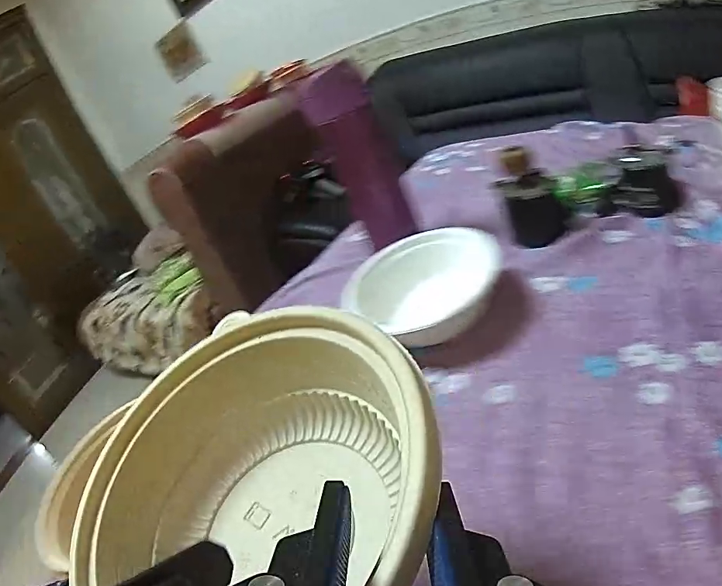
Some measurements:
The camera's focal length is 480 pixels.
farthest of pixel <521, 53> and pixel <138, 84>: Pixel <138, 84>
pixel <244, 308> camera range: 5.1 feet
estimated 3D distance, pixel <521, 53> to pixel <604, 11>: 1.2 feet
